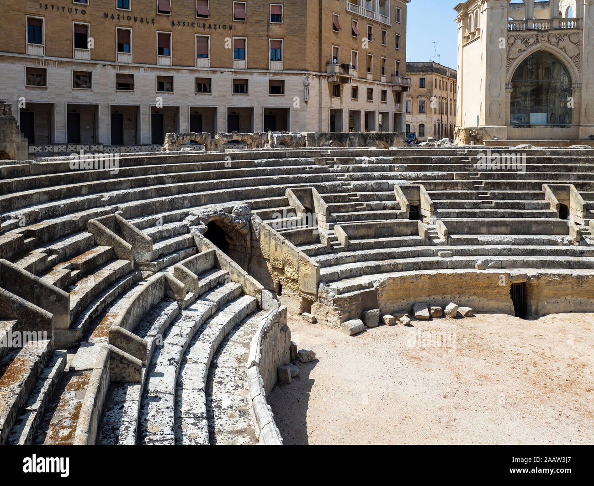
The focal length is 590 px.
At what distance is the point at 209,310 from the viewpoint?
1113cm

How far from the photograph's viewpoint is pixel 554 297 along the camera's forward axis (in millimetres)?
15836

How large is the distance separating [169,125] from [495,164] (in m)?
23.8

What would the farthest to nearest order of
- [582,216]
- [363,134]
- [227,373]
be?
[363,134] > [582,216] > [227,373]

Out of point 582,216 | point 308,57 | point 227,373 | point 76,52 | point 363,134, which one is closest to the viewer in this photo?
point 227,373

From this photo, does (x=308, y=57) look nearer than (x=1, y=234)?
No

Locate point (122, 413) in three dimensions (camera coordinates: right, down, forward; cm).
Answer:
(-195, 191, 665)

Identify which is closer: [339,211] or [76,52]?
[339,211]

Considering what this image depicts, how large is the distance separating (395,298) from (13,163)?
32.1ft

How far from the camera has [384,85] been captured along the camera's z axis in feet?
151

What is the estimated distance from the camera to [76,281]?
377 inches

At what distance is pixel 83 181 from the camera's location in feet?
46.7

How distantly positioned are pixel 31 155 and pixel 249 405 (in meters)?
20.8

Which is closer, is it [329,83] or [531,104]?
[531,104]

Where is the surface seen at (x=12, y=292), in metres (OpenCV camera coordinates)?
(-3.80, 0.66, 7.93)

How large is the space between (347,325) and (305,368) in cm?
238

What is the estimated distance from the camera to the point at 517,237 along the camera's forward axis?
17234 mm

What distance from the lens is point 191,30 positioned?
3541 centimetres

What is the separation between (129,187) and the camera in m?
15.1

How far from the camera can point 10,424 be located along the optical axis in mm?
5465

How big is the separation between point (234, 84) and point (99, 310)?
30.3m

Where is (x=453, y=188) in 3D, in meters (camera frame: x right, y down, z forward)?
(5.11, -1.78, 19.33)

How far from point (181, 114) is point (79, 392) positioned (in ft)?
102
